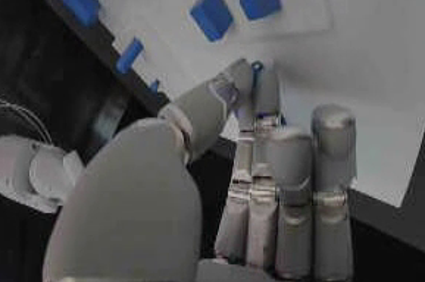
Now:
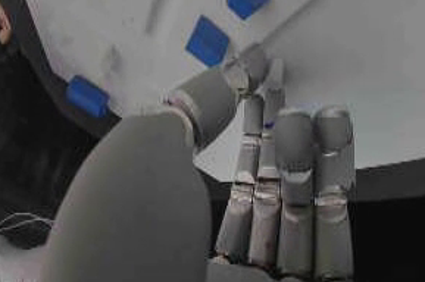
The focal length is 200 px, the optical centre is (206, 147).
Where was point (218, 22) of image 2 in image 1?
[228, 2]
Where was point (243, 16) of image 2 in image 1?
[250, 17]
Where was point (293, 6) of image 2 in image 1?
[299, 27]
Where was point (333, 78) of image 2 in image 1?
[314, 96]
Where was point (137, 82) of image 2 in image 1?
[133, 8]
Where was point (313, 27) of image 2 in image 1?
[311, 50]
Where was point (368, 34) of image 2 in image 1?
[356, 83]
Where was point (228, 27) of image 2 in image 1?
[235, 9]
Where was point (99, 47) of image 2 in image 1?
out of view
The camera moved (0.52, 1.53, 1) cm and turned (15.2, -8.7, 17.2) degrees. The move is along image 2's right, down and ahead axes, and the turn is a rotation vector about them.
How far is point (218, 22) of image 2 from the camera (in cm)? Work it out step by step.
In image 1: (228, 2)
Lens distortion: too large to triangulate
Estimated depth ≈ 10.5 cm
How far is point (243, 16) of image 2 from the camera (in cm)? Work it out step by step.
In image 1: (250, 17)
Lens distortion: too large to triangulate
Estimated depth ≈ 7.9 cm
